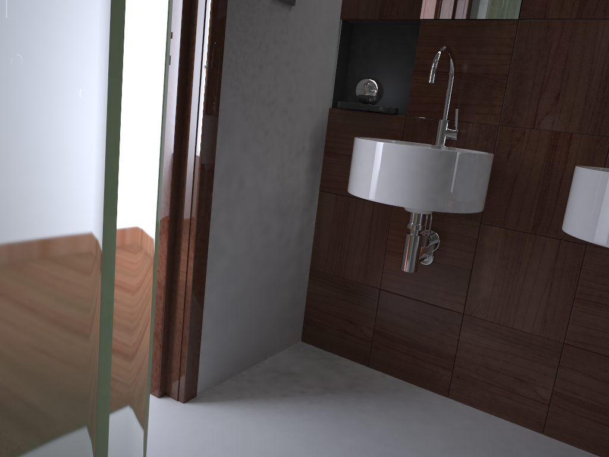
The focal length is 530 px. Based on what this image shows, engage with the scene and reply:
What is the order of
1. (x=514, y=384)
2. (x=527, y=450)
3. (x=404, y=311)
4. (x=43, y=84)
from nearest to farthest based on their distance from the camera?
(x=43, y=84) → (x=527, y=450) → (x=514, y=384) → (x=404, y=311)

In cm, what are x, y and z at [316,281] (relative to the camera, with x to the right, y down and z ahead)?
(5, 21, 212)

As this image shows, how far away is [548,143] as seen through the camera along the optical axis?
1597mm

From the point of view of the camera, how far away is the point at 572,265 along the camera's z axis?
1.60 metres

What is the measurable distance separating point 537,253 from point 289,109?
925mm

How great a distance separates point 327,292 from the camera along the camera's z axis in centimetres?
209

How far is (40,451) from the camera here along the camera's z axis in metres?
0.36

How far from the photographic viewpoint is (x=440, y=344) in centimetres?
186

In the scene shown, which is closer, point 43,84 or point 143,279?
point 43,84

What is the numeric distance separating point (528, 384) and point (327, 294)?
778mm

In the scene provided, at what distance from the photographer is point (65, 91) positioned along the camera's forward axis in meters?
0.32

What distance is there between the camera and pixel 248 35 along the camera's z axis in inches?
60.7

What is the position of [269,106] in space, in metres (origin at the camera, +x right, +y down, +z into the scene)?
(-0.11, -0.39, 1.69)

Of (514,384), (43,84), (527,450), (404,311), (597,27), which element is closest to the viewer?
(43,84)

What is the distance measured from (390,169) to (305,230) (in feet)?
2.17

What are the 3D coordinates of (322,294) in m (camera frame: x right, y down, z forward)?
(0.07, 0.27, 2.11)

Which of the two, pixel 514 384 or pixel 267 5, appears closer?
pixel 267 5

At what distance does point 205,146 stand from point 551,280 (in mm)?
1126

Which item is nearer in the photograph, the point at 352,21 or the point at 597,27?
the point at 597,27

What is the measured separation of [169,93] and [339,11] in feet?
2.59

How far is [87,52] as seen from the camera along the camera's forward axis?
329mm

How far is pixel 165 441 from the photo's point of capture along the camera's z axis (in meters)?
1.45

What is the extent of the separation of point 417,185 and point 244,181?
552 mm
